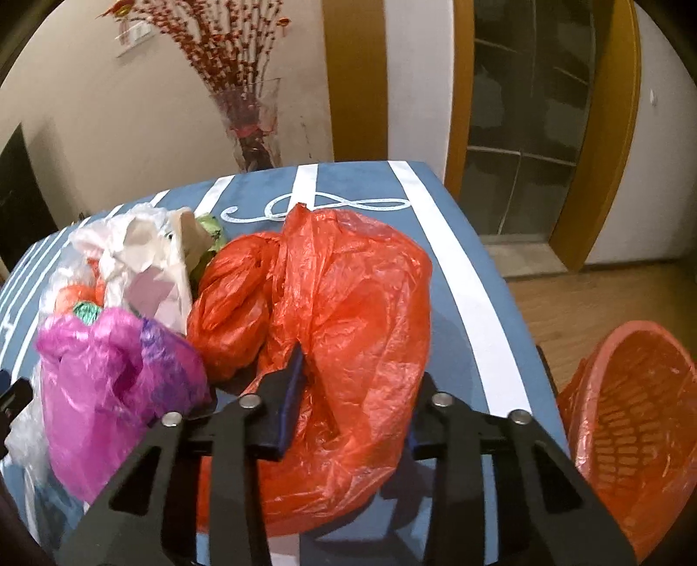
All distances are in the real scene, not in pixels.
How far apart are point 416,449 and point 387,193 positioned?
270 millimetres

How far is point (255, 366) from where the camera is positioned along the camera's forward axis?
0.146m

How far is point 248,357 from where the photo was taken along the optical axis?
127 millimetres

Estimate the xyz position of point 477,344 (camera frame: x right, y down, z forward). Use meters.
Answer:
(0.081, 0.038, 0.151)

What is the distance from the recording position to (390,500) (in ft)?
0.309

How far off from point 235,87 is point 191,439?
1.598ft

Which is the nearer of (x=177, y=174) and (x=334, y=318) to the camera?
(x=334, y=318)

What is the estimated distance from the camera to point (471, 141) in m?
0.961

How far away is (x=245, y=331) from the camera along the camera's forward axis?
123 mm

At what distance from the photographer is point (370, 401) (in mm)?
84

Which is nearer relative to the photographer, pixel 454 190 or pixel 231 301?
pixel 231 301

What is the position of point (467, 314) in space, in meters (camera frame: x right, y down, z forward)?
(0.081, 0.021, 0.168)

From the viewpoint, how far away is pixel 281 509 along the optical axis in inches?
2.74

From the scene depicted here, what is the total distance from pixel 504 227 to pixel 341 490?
1547mm

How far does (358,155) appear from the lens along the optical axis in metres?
0.735

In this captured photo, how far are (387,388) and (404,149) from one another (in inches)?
31.37
